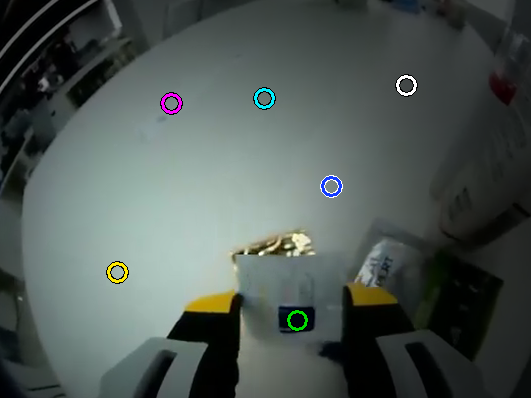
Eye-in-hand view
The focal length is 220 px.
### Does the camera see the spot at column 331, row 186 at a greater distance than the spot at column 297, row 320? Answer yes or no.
Yes

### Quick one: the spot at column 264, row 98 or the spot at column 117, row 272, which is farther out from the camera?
The spot at column 264, row 98

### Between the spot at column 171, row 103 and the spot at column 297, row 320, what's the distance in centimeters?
35.7cm

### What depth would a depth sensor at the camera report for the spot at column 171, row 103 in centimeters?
31.8cm

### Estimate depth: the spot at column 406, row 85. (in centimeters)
24.1cm

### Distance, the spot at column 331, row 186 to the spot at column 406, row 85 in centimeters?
22.6cm

